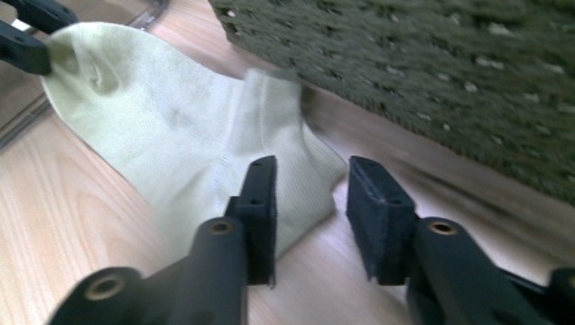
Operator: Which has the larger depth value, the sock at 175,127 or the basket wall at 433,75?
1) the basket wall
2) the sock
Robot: 2)
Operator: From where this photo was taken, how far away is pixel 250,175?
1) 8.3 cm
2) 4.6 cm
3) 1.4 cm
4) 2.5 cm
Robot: 1)
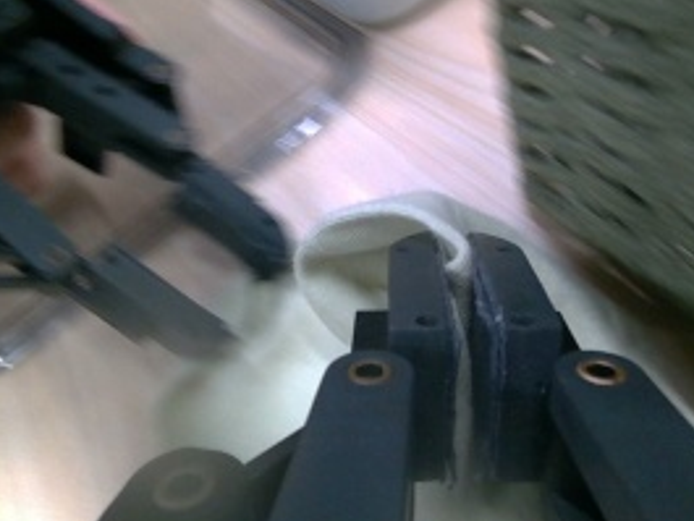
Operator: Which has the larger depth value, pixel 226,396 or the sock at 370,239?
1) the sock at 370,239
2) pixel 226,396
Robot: 2)
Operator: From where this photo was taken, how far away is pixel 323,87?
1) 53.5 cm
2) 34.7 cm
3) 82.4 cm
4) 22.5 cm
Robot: 4)
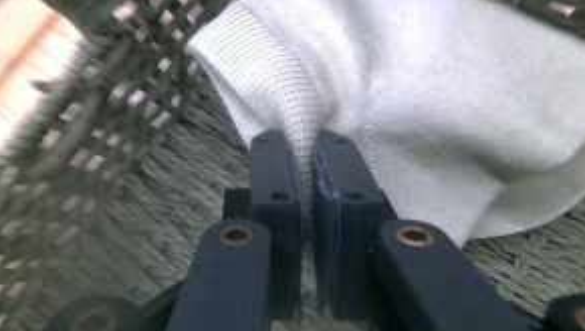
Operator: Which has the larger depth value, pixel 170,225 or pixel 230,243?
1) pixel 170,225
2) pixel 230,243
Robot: 1)
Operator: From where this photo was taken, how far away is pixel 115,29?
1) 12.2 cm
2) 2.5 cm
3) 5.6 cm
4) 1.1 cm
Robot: 1)
